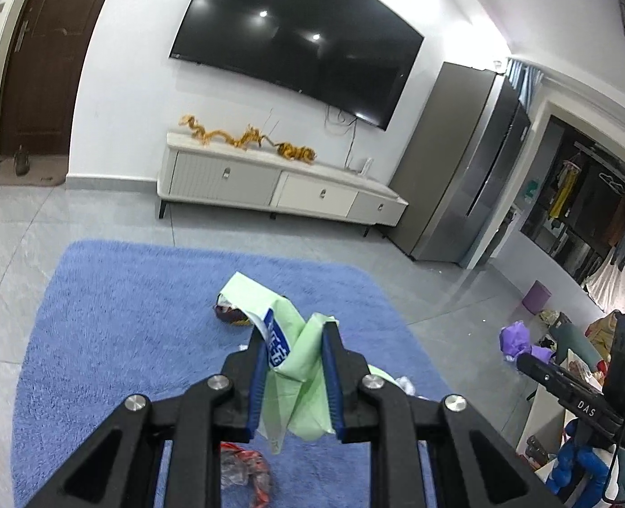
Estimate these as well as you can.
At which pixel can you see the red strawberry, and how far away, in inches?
I don't see the red strawberry anywhere in the frame.
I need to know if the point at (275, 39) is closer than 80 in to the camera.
yes
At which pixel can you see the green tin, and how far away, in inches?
I'd need a view that shows the green tin, and this one doesn't.
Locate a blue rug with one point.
(120, 314)
